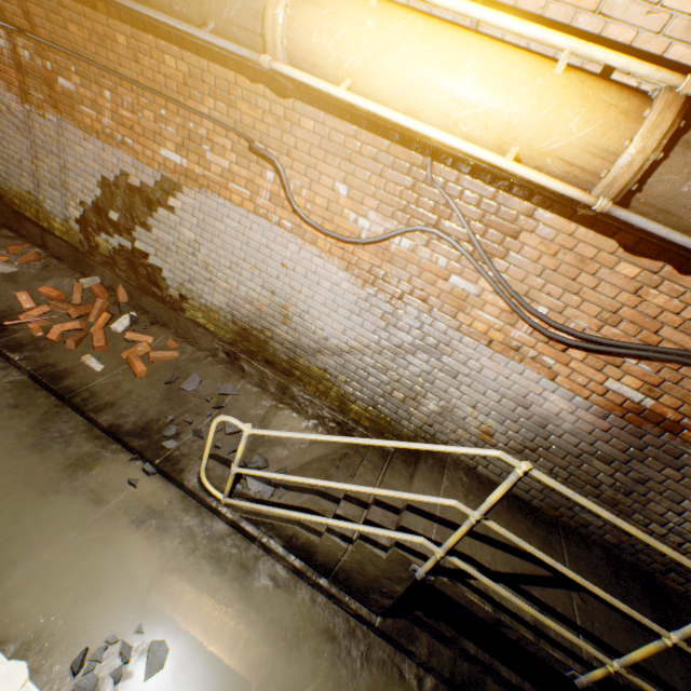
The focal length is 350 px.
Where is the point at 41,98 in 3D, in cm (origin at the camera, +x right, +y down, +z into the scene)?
(-371, -301, 422)

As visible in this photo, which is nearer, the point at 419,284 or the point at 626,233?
the point at 626,233

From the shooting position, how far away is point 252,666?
255 cm

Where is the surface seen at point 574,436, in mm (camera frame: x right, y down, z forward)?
(2134, 848, 3213)

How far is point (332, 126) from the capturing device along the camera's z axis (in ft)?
9.59

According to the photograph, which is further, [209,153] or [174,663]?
[209,153]

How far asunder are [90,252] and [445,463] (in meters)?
5.40

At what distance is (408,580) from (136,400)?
3.32m

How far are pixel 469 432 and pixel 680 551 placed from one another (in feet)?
6.96

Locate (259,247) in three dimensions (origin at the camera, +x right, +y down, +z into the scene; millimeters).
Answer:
(-942, -1073, 3793)

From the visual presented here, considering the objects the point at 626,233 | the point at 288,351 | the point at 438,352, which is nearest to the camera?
the point at 626,233

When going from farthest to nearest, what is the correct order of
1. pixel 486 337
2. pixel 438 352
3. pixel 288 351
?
pixel 288 351 → pixel 438 352 → pixel 486 337

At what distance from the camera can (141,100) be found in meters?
3.65

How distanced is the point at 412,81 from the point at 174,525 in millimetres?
3803

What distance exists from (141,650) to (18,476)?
1.82 m

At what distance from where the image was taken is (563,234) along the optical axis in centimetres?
258

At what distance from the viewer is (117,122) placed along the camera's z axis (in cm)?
391

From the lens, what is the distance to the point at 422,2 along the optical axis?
2053mm

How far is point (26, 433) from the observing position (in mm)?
3309

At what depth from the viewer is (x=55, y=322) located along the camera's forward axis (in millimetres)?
4348

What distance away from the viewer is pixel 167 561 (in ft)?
9.47

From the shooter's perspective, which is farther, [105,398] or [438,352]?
[105,398]

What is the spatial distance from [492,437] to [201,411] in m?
3.23
